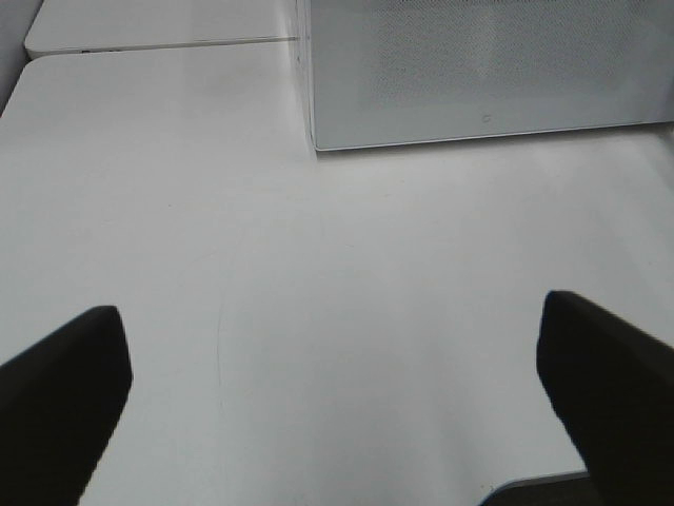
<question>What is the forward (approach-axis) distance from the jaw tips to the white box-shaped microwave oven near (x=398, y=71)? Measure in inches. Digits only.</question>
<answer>15.5</answer>
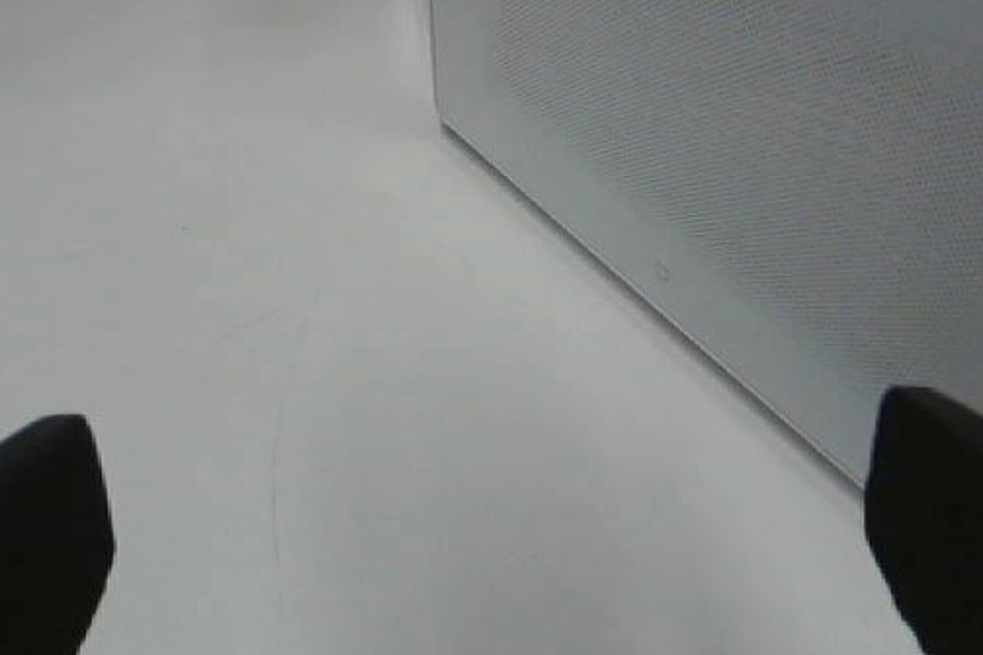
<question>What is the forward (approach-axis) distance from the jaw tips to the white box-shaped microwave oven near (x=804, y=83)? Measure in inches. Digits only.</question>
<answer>8.3</answer>
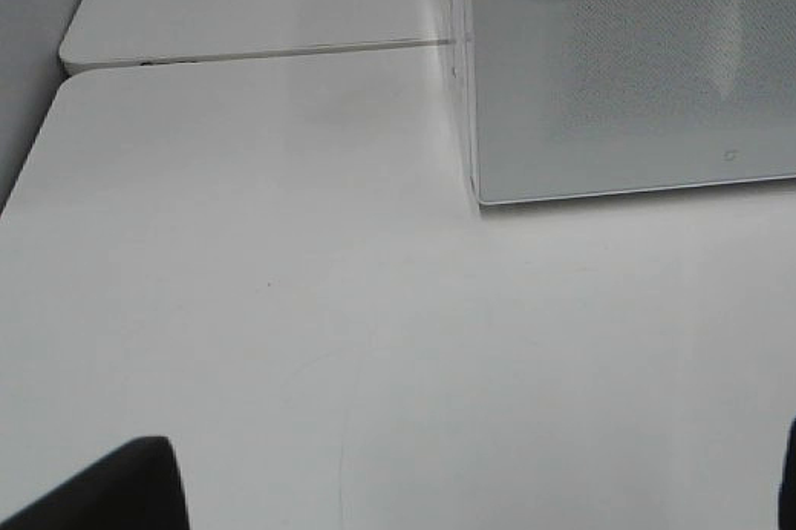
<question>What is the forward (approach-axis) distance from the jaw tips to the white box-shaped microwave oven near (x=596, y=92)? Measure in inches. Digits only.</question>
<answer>15.5</answer>
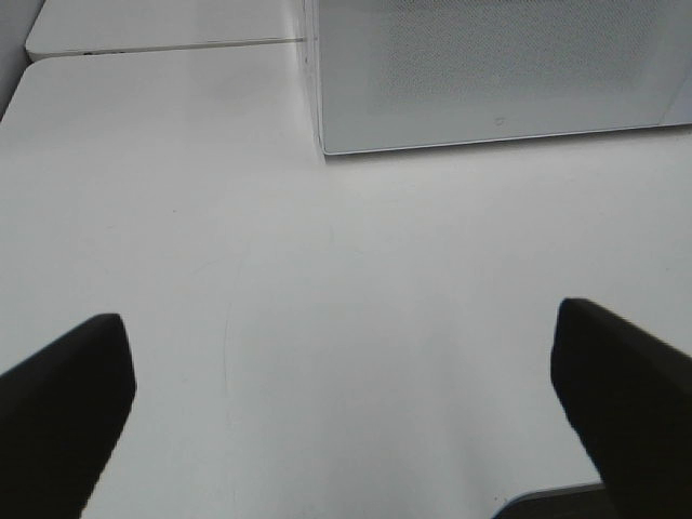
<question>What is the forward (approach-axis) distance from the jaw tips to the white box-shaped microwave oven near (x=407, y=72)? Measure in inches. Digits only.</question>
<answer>15.5</answer>
